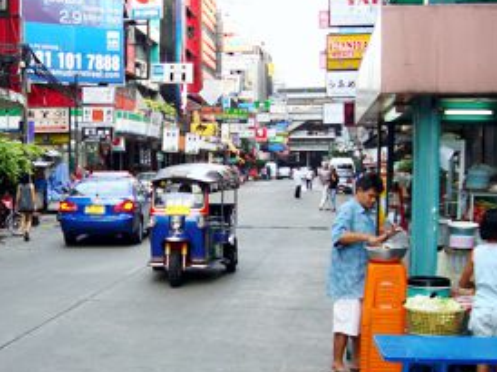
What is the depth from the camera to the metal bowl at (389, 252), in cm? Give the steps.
Edge pixels: (367, 252), (406, 252)
Physical size parallel to the image plane ~ 34.8 cm
Size in the image = 406 - 367 = 39 px
Focal length ~ 810 px
Depth = focal length * physical size / size in the image = 810 * 34.8 / 39 = 722.8 cm
